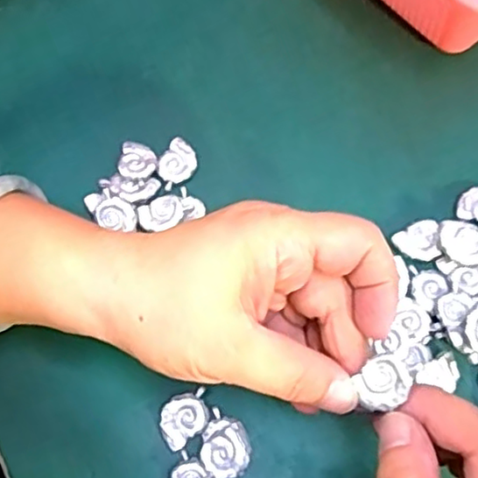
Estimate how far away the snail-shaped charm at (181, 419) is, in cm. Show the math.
Edge pixels: (163, 438), (204, 402)
Actual span ≈ 2.4 cm
Span in pixels = √((204 − 163)² + (438 − 402)²) = 55 px
Focal length ≈ 650 px
Depth = focal length × actual span ÷ span in pixels = 650 × 2.4 ÷ 55 = 28.4 cm
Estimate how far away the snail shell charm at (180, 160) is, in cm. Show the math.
Edge pixels: (192, 147), (165, 184)
Actual span ≈ 2.3 cm
Span in pixels = √((192 − 165)² + (184 − 147)²) = 46 px
Depth = focal length × actual span ÷ span in pixels = 650 × 2.3 ÷ 46 = 32.5 cm
